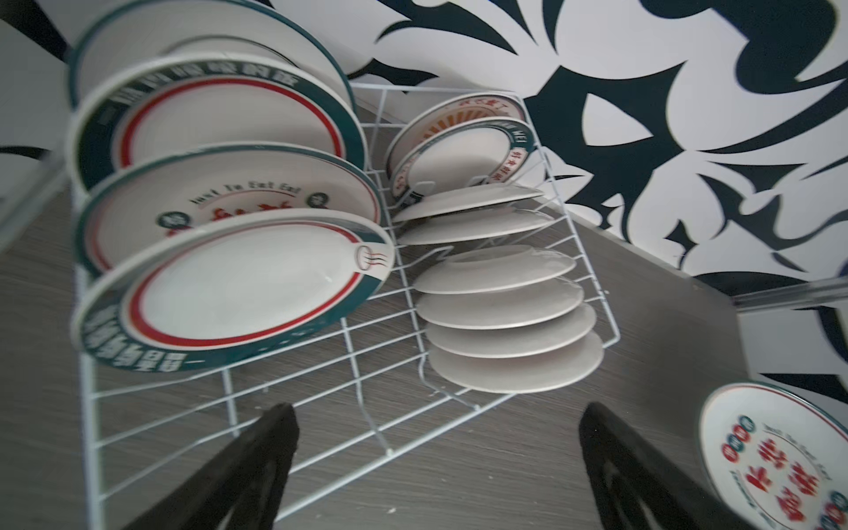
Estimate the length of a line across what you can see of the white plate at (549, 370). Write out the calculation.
Physical span ≈ 14.3 cm
Edge pixels: (439, 374), (602, 358)
Apparent span = √((602 − 439)² + (374 − 358)²) = 164 px
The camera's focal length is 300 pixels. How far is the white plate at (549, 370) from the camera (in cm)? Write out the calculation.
Distance = focal length × physical span ÷ apparent span = 300 × 14.3 ÷ 164 = 26.2 cm
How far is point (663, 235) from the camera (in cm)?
59.6
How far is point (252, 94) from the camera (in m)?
0.21
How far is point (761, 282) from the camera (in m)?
0.64
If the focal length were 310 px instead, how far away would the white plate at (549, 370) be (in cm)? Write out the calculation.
Distance = focal length × physical span ÷ apparent span = 310 × 14.3 ÷ 164 = 27.0 cm
